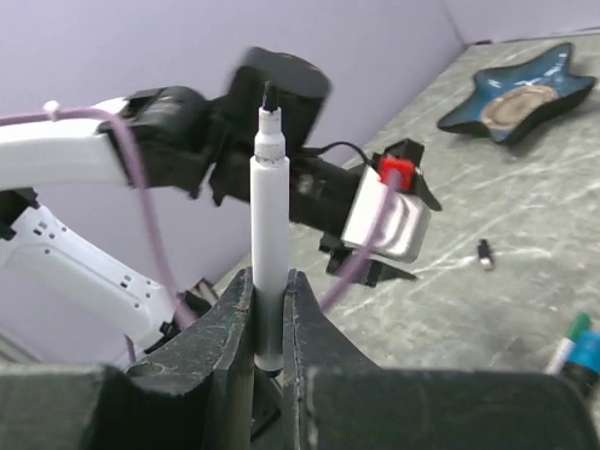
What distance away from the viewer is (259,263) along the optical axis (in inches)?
4.81

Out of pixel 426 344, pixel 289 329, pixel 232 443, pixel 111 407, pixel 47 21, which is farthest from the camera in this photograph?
pixel 47 21

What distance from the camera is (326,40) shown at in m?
0.868

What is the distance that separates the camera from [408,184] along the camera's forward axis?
296mm

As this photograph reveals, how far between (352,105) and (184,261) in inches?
17.23

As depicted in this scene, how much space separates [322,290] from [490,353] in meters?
0.265

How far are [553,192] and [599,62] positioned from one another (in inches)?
10.73

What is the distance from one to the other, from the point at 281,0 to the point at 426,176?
394mm

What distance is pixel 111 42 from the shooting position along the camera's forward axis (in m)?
0.718

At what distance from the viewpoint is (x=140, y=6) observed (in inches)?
28.48

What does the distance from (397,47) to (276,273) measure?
0.912 metres

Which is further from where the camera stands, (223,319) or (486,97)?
(486,97)

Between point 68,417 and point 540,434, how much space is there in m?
0.032

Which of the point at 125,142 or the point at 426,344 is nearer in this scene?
the point at 125,142

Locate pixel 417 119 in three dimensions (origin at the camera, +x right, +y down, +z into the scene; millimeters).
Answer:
(216, -194, 878)

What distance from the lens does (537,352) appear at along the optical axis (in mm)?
436

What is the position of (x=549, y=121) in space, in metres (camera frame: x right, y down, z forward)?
(0.343, -0.142, 0.657)

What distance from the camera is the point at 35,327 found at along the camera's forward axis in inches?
30.94

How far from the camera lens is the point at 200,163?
13.85 inches

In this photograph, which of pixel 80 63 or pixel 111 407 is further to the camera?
pixel 80 63

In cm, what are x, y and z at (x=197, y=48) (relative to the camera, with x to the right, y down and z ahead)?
(-16.9, -29.0, 77.6)

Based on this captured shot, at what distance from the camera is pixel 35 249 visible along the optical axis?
46.1cm

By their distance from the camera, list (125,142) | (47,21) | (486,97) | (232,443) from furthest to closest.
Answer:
(486,97) > (47,21) > (125,142) > (232,443)
